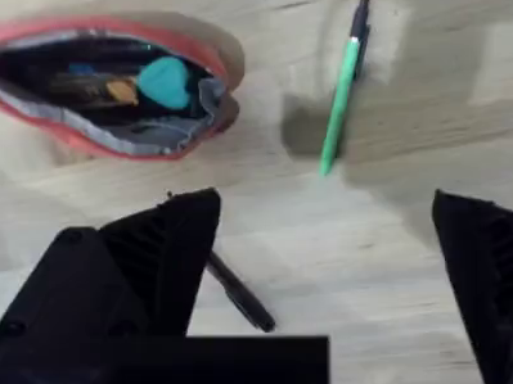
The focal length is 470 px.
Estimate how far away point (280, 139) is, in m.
0.40
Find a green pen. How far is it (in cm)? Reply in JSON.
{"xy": [360, 30], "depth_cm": 36.2}
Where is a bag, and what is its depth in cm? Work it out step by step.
Pixel: (43, 66)
Opposite edges: (77, 17), (80, 148)
Apparent size = √((80 − 77)² + (148 − 17)²) = 131 px
Real size ≈ 9.1 cm
Depth = focal length × real size / apparent size = 470 × 9.1 / 131 = 32.6 cm
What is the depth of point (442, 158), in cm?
38.5
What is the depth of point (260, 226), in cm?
42.3
